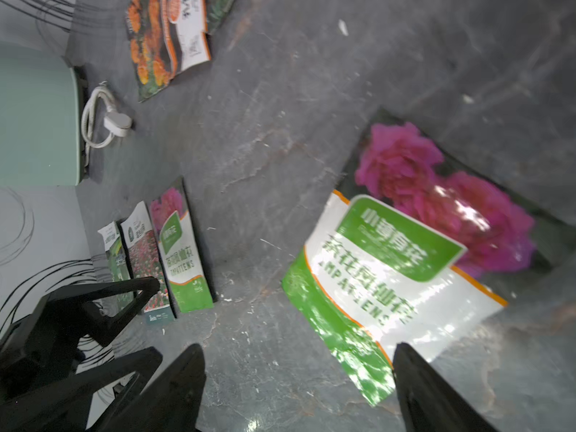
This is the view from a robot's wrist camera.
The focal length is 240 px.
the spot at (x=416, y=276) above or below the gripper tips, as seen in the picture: above
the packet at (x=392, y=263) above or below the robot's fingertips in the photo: above
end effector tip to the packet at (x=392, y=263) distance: 0.08 meters
